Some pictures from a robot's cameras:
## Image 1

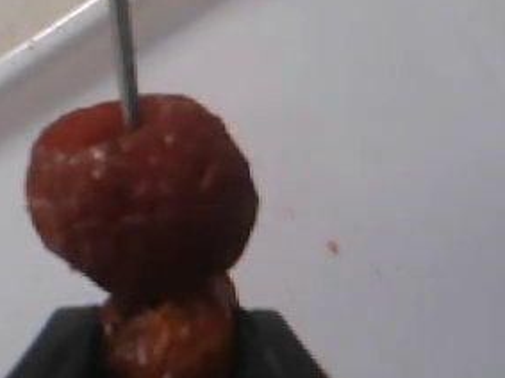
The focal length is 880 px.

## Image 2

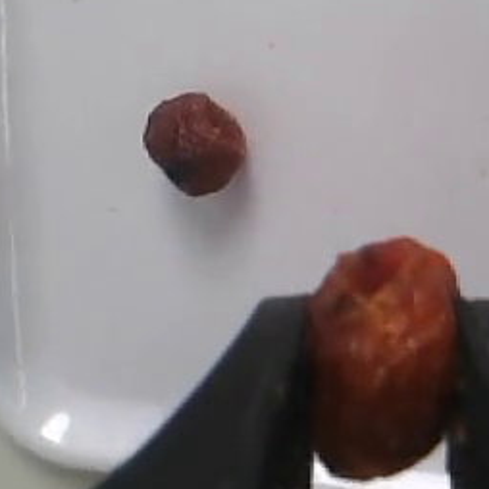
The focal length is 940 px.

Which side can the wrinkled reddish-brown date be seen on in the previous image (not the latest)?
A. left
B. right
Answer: A. left
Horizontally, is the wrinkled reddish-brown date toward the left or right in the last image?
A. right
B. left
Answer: A. right
